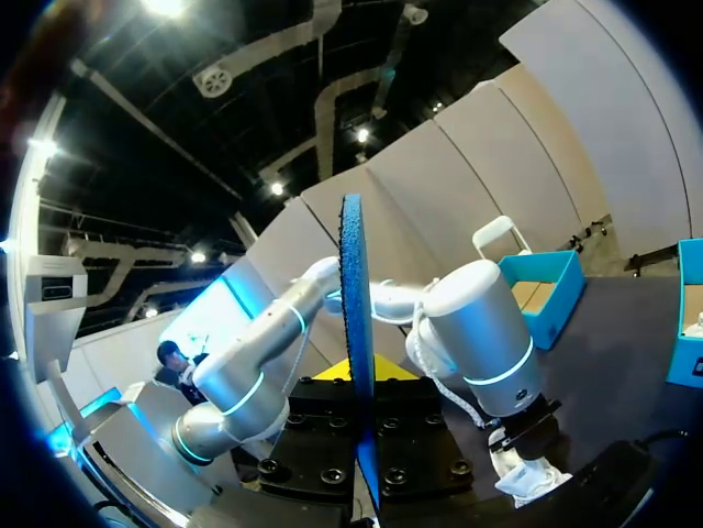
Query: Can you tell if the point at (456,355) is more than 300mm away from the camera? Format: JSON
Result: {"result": false}
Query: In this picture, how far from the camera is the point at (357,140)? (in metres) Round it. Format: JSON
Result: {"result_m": 5.31}
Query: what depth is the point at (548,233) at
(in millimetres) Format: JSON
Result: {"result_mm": 1771}
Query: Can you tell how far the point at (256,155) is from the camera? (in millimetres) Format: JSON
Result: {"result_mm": 4393}
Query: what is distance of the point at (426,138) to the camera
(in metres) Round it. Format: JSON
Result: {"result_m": 1.84}
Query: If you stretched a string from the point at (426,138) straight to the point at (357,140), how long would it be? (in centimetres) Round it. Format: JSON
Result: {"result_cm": 416}
